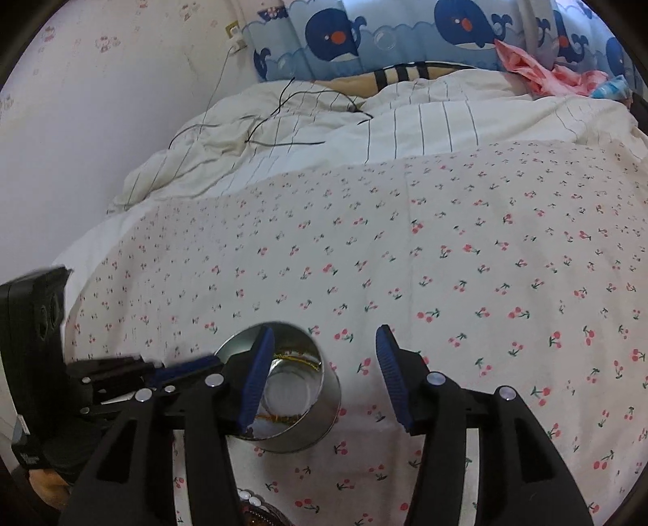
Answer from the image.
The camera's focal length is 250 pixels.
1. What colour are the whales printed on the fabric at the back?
Dark blue
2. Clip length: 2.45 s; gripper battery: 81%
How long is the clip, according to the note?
The clip is 2.45 s long.
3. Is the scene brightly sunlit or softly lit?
Softly lit
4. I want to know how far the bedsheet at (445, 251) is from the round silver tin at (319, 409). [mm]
185
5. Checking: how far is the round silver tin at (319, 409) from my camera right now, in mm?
142
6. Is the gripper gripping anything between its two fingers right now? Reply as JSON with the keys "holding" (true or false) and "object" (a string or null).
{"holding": false, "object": null}
